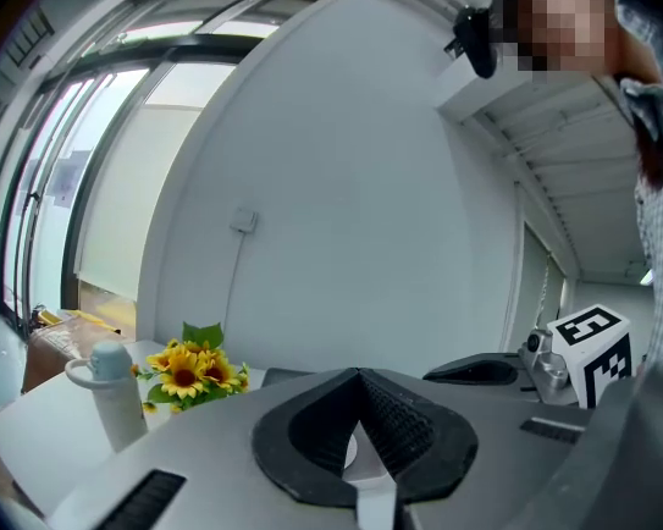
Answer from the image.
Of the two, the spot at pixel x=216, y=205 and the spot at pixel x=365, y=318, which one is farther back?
The spot at pixel x=365, y=318.
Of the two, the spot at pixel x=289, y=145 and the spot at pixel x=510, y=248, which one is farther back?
The spot at pixel x=510, y=248.
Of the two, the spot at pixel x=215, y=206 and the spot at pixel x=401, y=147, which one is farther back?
The spot at pixel x=401, y=147.
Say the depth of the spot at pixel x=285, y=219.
69.1 centimeters.
